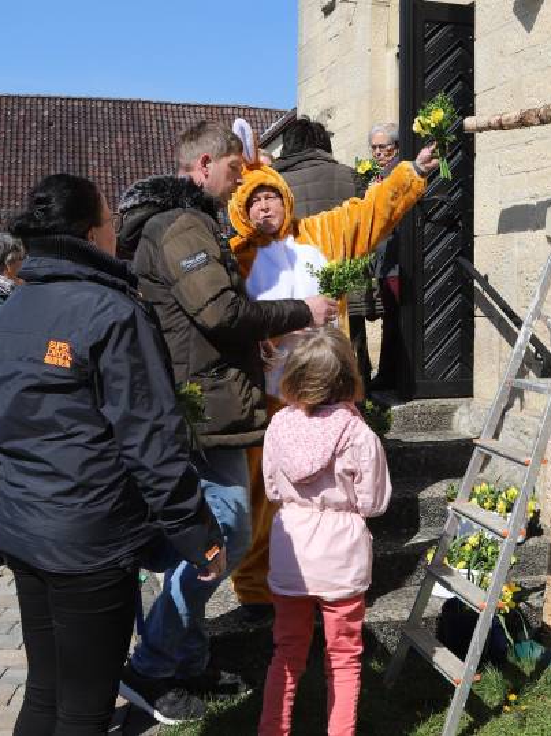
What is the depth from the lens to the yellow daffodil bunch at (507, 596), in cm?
409.0
